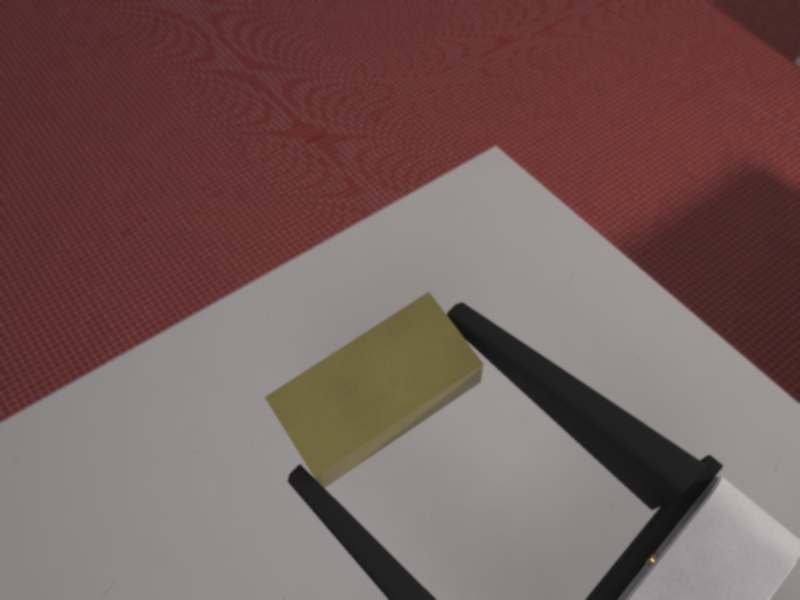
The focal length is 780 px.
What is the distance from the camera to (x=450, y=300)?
1.600 ft

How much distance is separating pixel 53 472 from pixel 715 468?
0.33 meters

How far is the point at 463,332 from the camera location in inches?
11.52

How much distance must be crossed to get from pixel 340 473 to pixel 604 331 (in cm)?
24.8

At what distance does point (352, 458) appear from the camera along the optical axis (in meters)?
0.27

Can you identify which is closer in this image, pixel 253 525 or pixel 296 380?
pixel 296 380

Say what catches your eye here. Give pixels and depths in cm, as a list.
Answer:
- block (375, 389): 27.4 cm

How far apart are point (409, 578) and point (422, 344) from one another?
0.08 m

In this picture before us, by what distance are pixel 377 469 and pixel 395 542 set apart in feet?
0.13

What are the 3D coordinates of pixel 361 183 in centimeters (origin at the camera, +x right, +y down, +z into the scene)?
(-8.5, -25.9, 173.1)

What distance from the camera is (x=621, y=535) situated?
404 millimetres

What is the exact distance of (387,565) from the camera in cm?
25.0

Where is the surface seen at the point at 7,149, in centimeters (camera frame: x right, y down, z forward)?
(-89.3, -34.2, 177.5)

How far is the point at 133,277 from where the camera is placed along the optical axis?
61.88 inches

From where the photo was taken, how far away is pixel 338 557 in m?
0.40

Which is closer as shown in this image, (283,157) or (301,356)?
(301,356)

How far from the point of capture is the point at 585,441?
280mm

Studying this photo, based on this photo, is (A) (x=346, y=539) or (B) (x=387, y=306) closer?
(A) (x=346, y=539)
